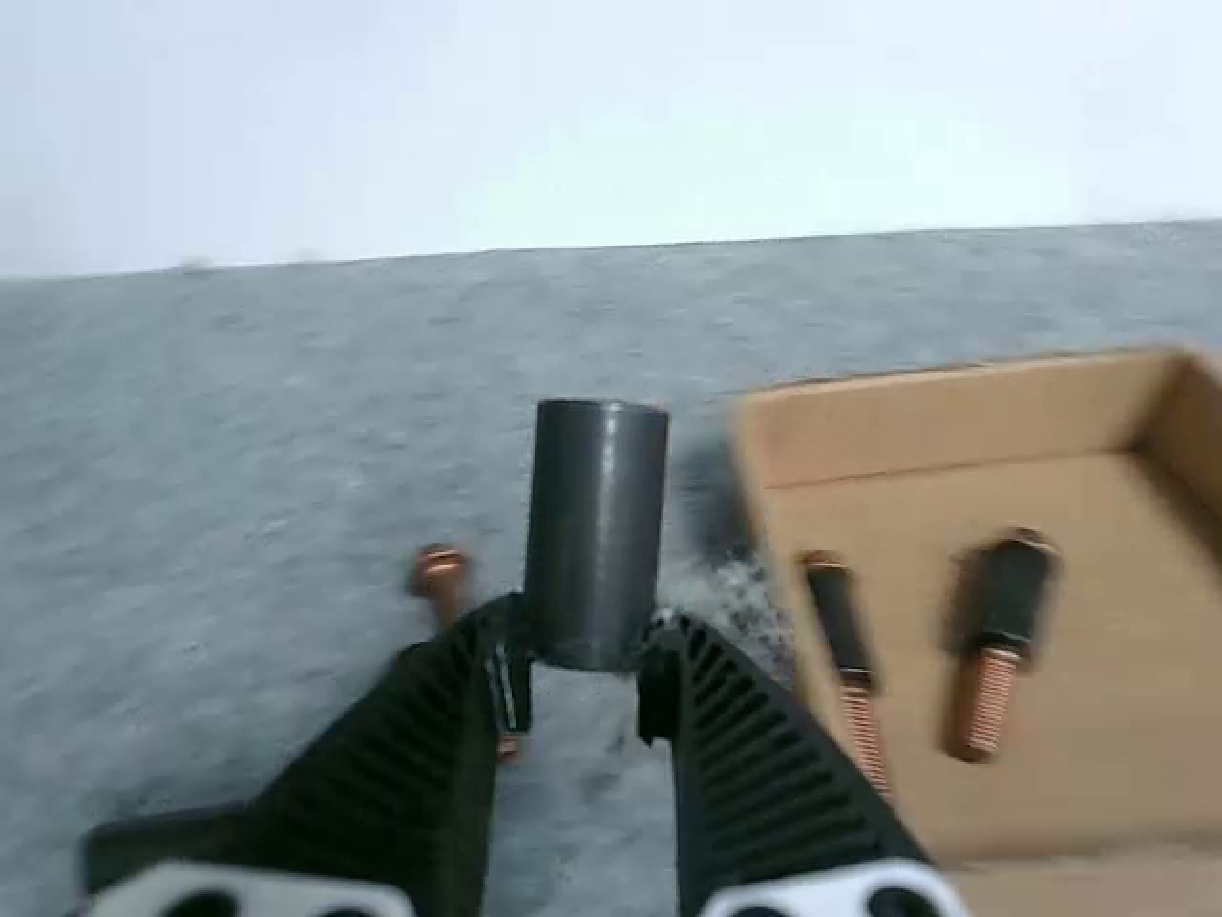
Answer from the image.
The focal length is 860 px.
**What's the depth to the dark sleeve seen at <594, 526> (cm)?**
Maybe 12.0 cm.

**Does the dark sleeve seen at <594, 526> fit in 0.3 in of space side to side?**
No.

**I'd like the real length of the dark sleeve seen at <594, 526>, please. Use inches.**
around 1.5 in

